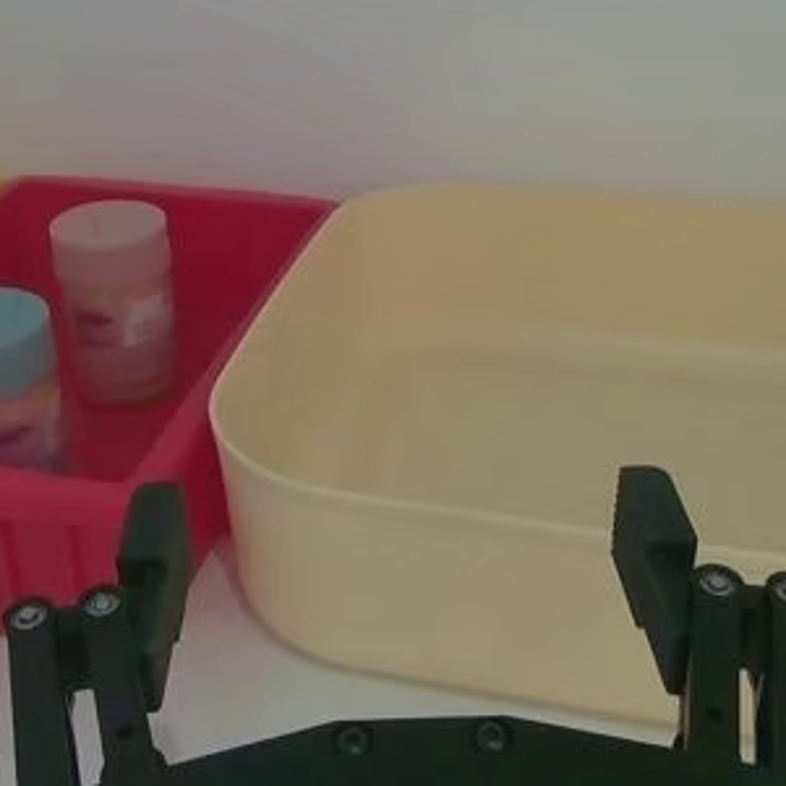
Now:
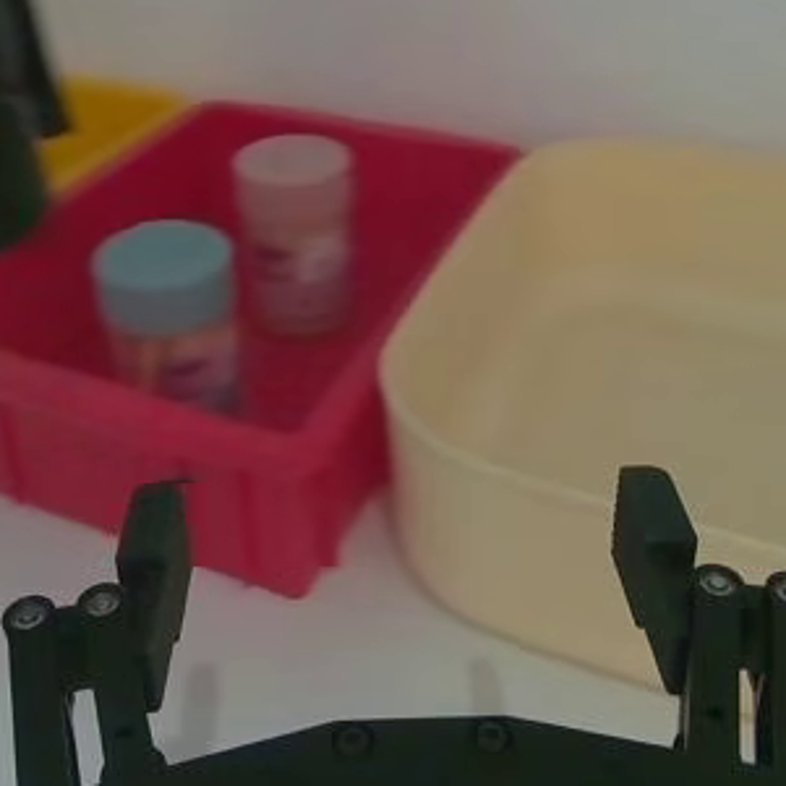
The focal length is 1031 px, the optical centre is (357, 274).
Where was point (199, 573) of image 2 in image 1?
hidden
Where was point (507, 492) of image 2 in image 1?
[347, 518]
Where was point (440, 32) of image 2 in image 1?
[249, 92]
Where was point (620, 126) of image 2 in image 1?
[428, 173]
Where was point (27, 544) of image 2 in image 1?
out of view
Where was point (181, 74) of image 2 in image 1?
out of view
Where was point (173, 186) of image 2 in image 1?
out of view
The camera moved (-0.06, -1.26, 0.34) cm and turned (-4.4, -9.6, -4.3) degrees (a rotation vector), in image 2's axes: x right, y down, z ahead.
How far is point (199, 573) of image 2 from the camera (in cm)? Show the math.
In image 1: hidden, so can't triangulate
Estimated depth: about 34.6 cm
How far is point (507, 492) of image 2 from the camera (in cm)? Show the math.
In image 1: (347, 518)
Lens distortion: small
Corrected for the turn = (347, 518) rotated by (4.4, 9.6, 4.3) degrees = (504, 443)
Parallax in y = 443 - 492 = -49 px
Pixels from centre = 443 - 274 = 169 px
Depth = (focal length * move down - pixels from centre * move ahead) / parallax = (1031 * (-1.26) - 169 * 0.34) / (-49) = (-1299.06 - 57.46) / (-49) = -1356.52 / (-49) = 27.7 cm
